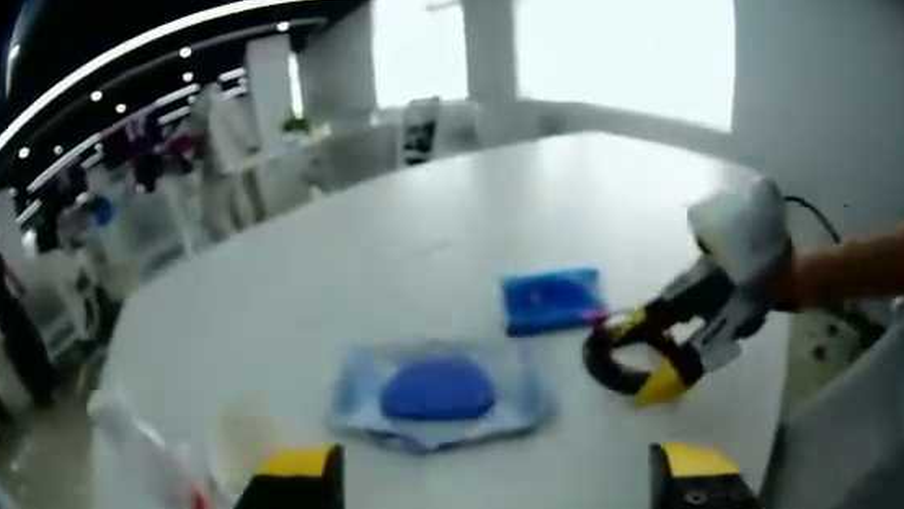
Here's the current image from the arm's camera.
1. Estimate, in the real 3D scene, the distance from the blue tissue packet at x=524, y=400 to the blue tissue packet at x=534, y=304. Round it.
roughly 14 centimetres
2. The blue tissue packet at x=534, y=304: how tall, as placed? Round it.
roughly 4 centimetres
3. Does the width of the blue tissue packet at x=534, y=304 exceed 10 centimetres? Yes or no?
no
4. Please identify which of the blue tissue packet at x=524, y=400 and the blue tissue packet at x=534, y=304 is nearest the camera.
the blue tissue packet at x=524, y=400
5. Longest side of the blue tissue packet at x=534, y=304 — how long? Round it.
roughly 12 centimetres
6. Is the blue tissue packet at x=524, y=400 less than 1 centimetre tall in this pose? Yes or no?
no
